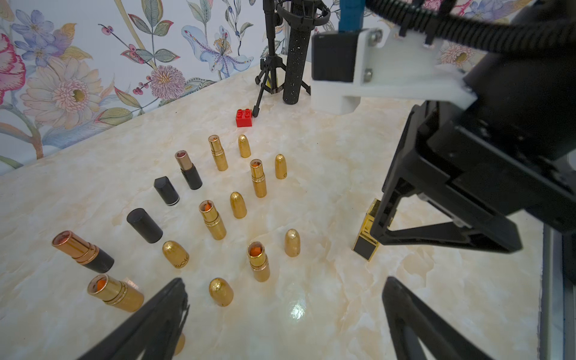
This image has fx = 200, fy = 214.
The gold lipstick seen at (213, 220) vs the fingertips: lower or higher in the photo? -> higher
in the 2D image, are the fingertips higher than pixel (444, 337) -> yes
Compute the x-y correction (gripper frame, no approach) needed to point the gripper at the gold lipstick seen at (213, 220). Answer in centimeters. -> left by 8.6; down by 6.6
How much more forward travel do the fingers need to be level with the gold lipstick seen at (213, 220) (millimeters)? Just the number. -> 129
